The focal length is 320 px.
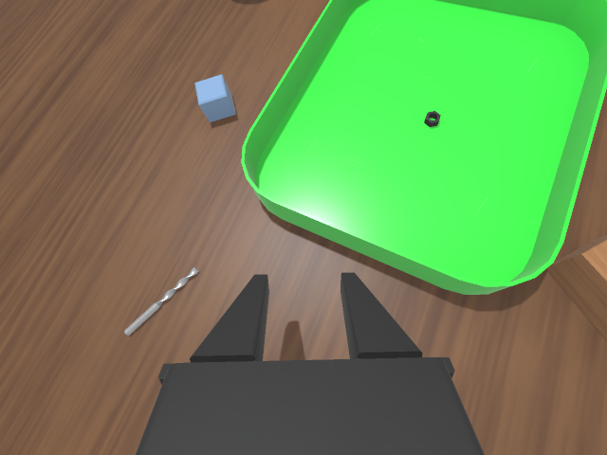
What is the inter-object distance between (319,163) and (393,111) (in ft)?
0.230

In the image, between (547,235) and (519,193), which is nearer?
(547,235)

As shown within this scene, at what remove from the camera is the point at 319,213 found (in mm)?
222

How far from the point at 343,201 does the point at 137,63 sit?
245 mm

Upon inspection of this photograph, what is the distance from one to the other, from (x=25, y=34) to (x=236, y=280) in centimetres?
37.3

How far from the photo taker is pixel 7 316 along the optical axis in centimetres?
23.2

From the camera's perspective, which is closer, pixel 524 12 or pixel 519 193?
pixel 519 193

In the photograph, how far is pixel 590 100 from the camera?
0.669 feet

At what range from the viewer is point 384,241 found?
20.9 centimetres

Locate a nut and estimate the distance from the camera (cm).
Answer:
(433, 116), 23.3 cm

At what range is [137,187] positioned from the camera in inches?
10.01

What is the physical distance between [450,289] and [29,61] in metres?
0.445

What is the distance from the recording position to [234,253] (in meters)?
0.224

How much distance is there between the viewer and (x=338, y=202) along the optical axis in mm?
223

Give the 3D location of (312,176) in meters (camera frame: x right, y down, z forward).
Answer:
(0.007, -0.037, 0.232)

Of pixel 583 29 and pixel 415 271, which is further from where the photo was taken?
pixel 583 29

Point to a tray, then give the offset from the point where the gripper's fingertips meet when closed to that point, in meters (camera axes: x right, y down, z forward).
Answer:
(450, 172), offset (0.101, -0.065, 0.059)

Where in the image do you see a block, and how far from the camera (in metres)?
(214, 98), 0.244 metres

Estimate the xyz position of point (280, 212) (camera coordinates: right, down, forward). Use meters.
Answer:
(-0.016, -0.010, 0.214)

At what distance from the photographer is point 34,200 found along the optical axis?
26.4 centimetres
